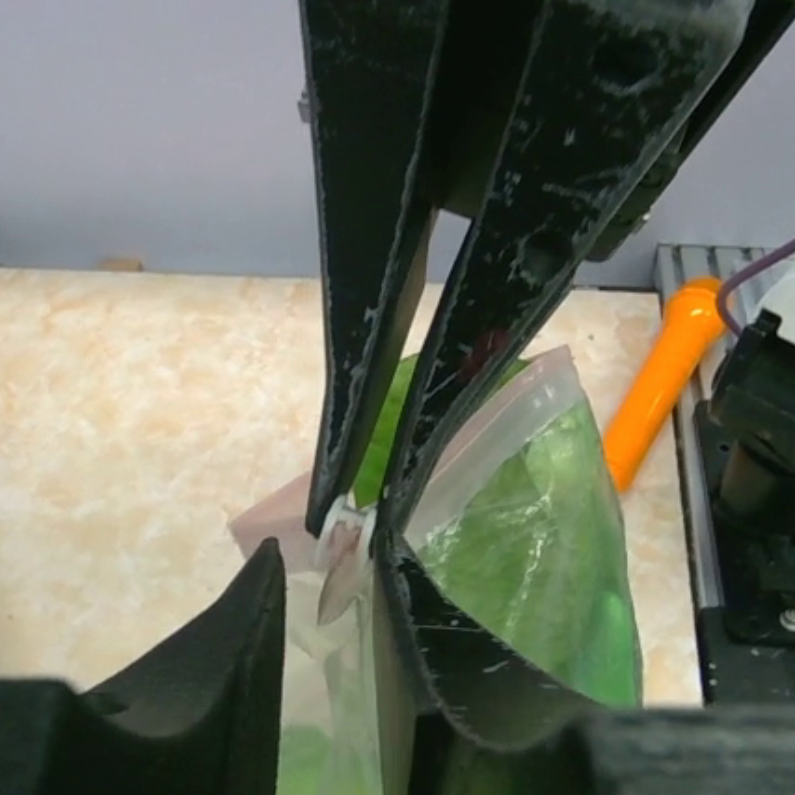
Compared with the fingertips, the bag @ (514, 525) sits off to the side by 4.3 cm to the right.
The along-axis distance from the fingertips to the bag works out to 2.8 cm.
